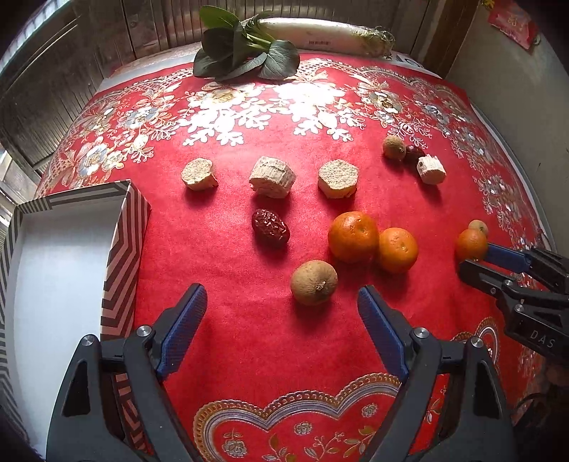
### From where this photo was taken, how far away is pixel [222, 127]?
Close to 0.194 m.

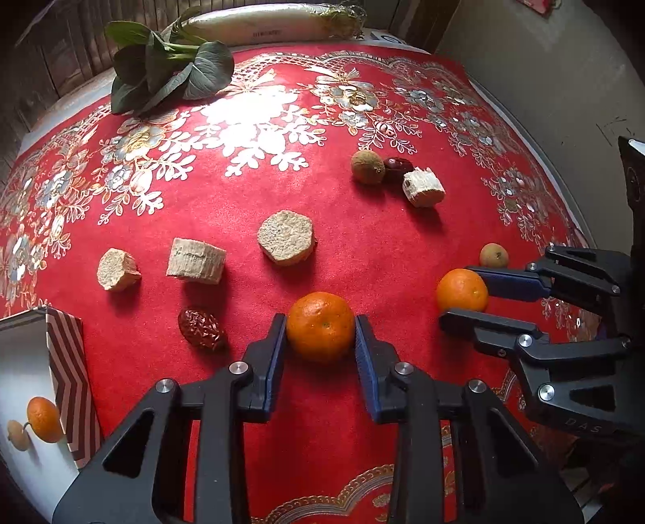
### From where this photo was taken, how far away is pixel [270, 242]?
Close to 0.130 m.

